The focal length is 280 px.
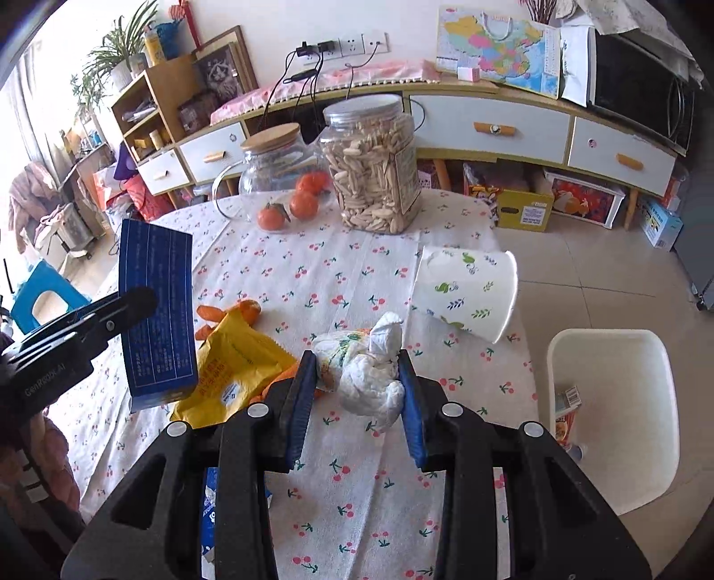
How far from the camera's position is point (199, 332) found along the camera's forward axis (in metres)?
0.254

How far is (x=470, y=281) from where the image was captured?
0.200 metres

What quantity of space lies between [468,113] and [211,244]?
2.315ft

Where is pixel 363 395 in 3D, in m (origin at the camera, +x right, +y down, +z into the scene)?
(0.003, 0.041, 0.103)

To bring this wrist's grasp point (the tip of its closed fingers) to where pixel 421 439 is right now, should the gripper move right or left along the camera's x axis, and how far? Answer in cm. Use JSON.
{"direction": "right", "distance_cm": 1.7}

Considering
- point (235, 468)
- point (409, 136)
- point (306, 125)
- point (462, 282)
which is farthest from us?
point (306, 125)

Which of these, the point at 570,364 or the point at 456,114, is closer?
the point at 570,364

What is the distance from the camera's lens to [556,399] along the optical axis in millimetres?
320

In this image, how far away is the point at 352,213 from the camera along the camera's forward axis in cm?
32.6

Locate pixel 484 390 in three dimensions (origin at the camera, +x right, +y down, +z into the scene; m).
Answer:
(0.100, 0.078, 0.191)

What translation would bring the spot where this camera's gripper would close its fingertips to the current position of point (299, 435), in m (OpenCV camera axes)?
(-0.020, 0.010, -0.050)

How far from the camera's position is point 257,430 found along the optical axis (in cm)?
6.8

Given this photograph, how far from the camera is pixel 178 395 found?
0.515 feet

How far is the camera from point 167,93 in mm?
712

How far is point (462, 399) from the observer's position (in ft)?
0.622

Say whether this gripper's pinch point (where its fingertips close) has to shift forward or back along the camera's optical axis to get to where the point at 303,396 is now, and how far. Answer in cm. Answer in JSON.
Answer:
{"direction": "back", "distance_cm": 3.7}

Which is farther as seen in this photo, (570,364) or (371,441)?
(570,364)

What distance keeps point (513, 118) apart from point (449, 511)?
838mm

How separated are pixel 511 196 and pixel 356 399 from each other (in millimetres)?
786

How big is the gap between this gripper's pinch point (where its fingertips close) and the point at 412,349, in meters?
0.104

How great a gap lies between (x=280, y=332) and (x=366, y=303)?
0.293 ft

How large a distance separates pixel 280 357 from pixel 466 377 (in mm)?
155

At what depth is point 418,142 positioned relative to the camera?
2.332 ft

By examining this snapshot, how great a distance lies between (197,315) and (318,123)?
0.798m

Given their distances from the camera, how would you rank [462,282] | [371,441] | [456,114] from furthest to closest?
[456,114] → [462,282] → [371,441]

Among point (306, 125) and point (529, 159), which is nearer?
point (529, 159)

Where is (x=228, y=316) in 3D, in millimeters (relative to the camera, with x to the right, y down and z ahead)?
(-117, 22, 231)
